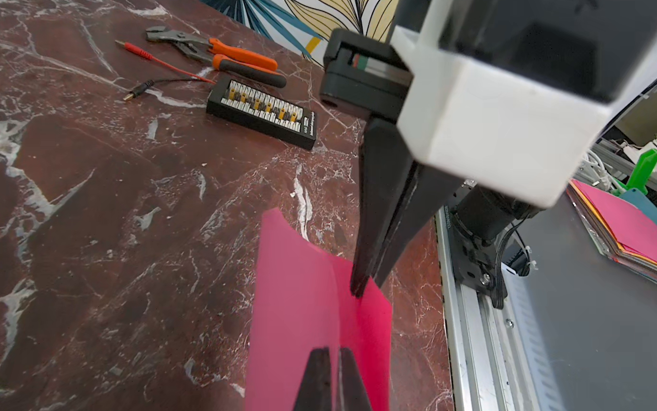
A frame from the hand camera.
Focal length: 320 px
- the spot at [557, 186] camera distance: 2.5 inches
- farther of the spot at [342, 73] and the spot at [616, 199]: the spot at [616, 199]
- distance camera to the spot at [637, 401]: 15.3 inches
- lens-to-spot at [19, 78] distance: 12.4 inches
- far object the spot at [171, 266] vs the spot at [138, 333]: the spot at [171, 266]
